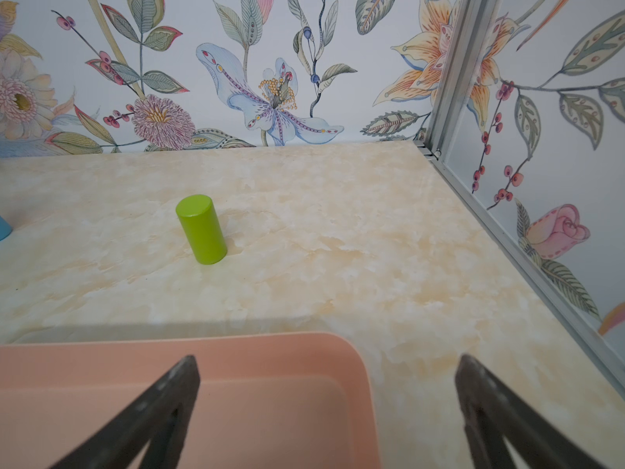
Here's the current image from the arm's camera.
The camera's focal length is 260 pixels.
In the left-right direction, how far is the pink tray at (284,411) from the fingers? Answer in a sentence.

The lateral offset of the pink tray from the gripper fingertips is 28 mm left.

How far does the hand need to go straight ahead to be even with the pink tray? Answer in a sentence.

In the pointing direction, the distance still to close between the jaws and the pink tray is 37 mm.

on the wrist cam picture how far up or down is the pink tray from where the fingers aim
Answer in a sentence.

According to the wrist camera, the pink tray sits relative to the claw's center line at 85 mm down.

